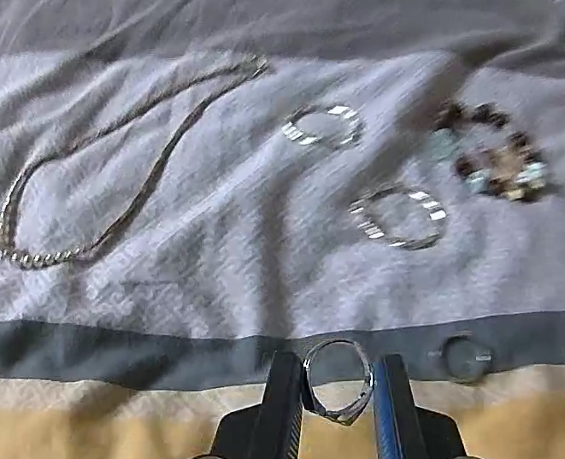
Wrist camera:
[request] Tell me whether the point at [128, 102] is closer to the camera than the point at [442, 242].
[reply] No
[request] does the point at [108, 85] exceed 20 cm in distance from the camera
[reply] Yes
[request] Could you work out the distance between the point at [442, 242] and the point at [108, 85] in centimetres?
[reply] 20.1
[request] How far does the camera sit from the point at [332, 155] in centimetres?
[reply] 25.6
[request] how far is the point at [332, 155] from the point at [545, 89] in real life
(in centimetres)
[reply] 16.8
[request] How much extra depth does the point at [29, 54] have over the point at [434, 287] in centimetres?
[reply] 8.9
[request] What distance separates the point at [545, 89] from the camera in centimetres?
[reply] 31.0
